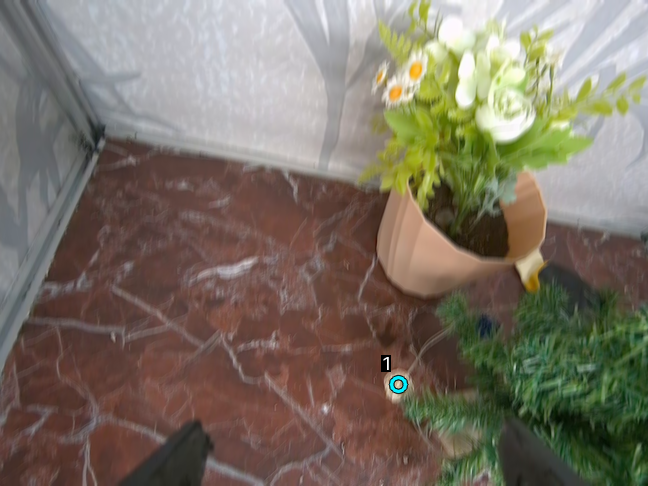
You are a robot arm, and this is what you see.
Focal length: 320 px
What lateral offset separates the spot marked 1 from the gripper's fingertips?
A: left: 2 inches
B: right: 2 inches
B
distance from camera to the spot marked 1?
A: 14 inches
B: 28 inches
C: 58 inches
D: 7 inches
A
